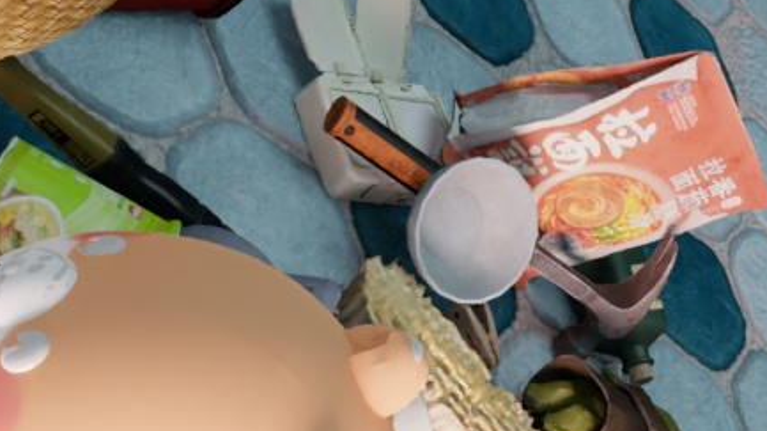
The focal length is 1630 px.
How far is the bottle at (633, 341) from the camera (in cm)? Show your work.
Edges: (613, 253), (642, 385)
Real span across the view ≈ 11.5 cm
Span in pixels = √((642 − 613)² + (385 − 253)²) = 135 px
Depth = focal length × real span / span in pixels = 1630 × 11.5 / 135 = 138.9 cm
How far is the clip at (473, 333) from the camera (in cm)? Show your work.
Edges: (454, 304), (498, 365)
Real span across the view ≈ 5.9 cm
Span in pixels = √((498 − 454)² + (365 − 304)²) = 75 px
Depth = focal length × real span / span in pixels = 1630 × 5.9 / 75 = 128.2 cm
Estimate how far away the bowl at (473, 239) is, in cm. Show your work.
Edges: (473, 157), (473, 304)
Real span across the view ≈ 10.7 cm
Span in pixels = 304 − 157 = 147 px
Depth = focal length × real span / span in pixels = 1630 × 10.7 / 147 = 118.6 cm
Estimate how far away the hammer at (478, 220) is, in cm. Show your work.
Edges: (324, 127), (671, 270)
Real span across the view ≈ 28.8 cm
Span in pixels = √((671 − 324)² + (270 − 127)²) = 375 px
Depth = focal length × real span / span in pixels = 1630 × 28.8 / 375 = 125.2 cm
